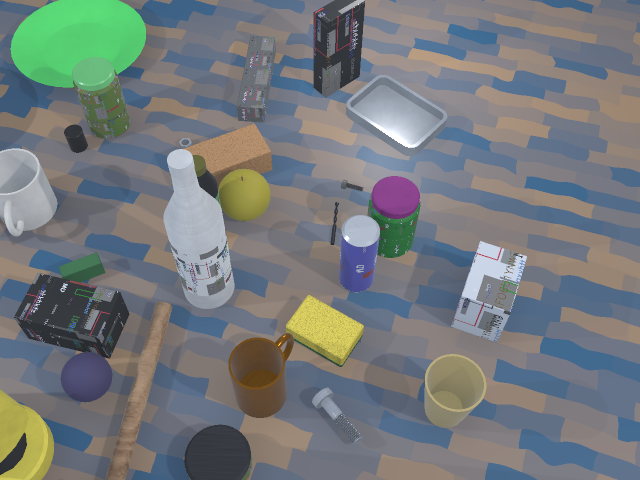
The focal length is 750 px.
Judging by the image, how wide do you think the jar at (101, 97) is in cm?
Answer: 6.9 centimetres
For the mug at (26, 201) and the bottle at (197, 236), which is farther from the camera?
Answer: the mug
Which of the cup at (452, 389) and the jar at (101, 97) is at the greater distance from the camera?
Answer: the jar
Need to know how long the jar at (101, 97) is before moving on. Measure in cm.
Answer: 13.7 centimetres
